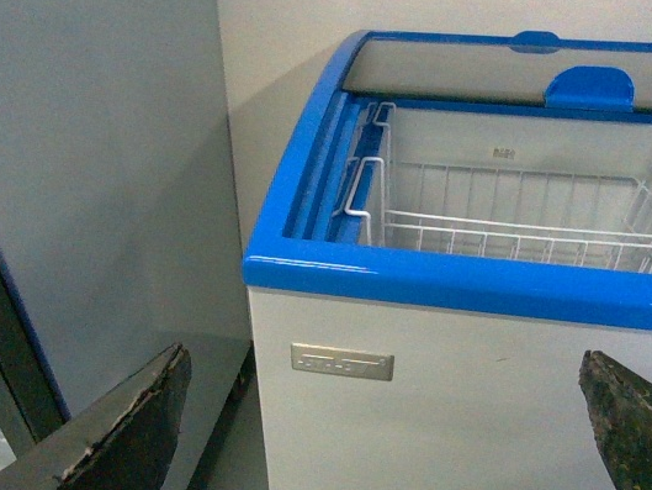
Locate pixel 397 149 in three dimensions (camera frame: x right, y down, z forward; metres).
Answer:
(0.115, -0.152, 0.794)

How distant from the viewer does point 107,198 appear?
570mm

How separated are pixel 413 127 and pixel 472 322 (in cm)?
53.0

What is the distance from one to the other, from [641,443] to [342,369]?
267mm

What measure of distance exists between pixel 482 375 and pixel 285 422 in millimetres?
154

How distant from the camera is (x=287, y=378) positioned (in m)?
0.351

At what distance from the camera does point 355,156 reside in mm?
518

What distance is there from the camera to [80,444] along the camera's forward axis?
0.227 ft

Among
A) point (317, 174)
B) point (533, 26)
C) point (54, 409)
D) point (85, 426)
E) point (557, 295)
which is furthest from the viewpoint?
point (533, 26)

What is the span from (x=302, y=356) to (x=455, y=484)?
0.166 m

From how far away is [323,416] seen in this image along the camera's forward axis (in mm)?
363

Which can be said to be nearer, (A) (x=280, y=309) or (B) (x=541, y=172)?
(A) (x=280, y=309)

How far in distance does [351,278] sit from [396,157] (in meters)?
0.538

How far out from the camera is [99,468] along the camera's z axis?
0.225ft

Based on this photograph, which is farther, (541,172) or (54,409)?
(541,172)

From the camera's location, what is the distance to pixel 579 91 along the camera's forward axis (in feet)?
1.503

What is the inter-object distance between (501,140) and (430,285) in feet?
1.799

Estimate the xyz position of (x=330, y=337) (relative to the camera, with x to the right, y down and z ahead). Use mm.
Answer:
(3, 62, 326)

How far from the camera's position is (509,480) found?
0.363m

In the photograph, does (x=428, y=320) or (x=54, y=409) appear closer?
(x=428, y=320)

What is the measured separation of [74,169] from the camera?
1.690 ft

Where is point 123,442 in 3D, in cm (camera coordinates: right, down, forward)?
(-3.1, 3.0, 7.4)

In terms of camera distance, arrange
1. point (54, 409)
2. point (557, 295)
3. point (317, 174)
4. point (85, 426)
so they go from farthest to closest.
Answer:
point (54, 409)
point (317, 174)
point (557, 295)
point (85, 426)
